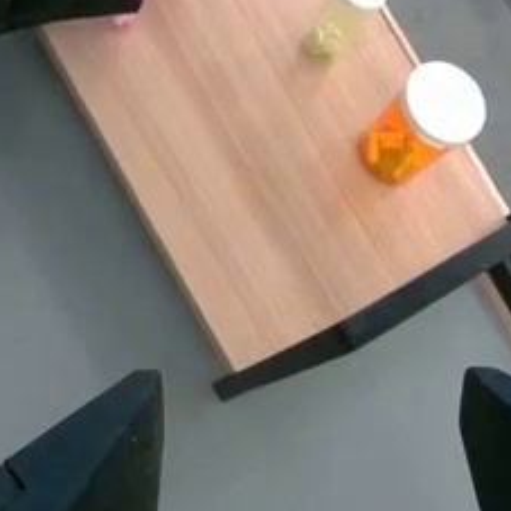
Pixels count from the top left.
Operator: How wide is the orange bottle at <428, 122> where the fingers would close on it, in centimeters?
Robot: Looks like 4.0 cm.
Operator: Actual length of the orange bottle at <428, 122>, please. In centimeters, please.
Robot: Estimated 7.1 cm.
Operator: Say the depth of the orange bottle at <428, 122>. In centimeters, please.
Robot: It's roughly 36.4 cm from the lens.
